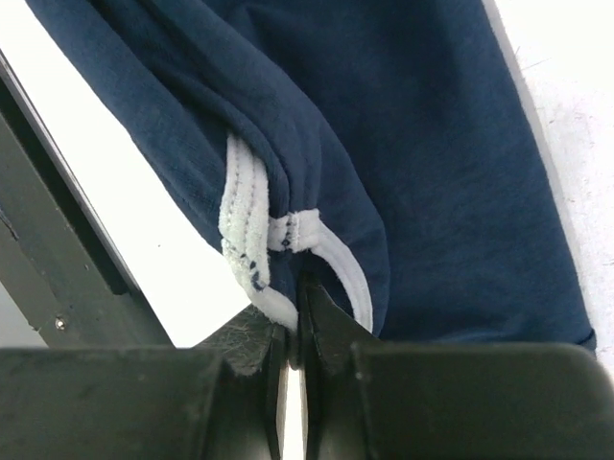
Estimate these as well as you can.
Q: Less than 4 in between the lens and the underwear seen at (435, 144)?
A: No
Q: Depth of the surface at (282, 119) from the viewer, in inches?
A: 4.6
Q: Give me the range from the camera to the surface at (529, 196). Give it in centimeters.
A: 13.3
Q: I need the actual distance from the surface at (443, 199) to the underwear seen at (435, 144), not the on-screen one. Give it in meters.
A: 0.020
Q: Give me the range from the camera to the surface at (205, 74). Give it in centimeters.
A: 11.2
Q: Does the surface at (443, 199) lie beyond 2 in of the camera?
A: Yes
